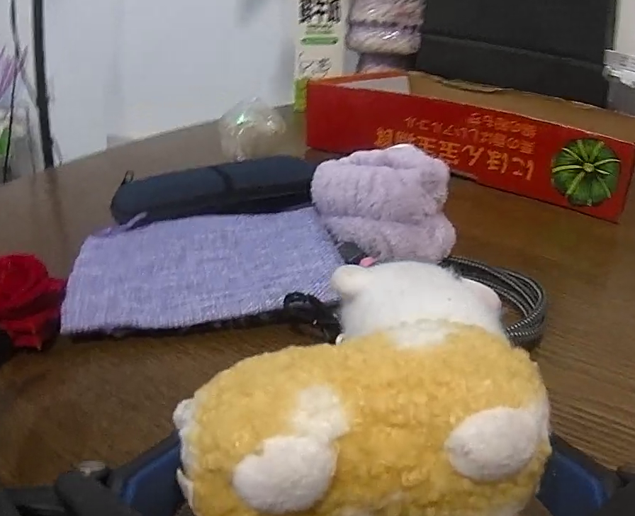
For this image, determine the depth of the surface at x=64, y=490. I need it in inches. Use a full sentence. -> In this image, the depth of the surface at x=64, y=490 is roughly 3.0 in.
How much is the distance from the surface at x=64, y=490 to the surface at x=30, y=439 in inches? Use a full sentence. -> The surface at x=30, y=439 lies at a distance from the surface at x=64, y=490 of about 4.8 in.
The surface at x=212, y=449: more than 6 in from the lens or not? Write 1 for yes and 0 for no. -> 0
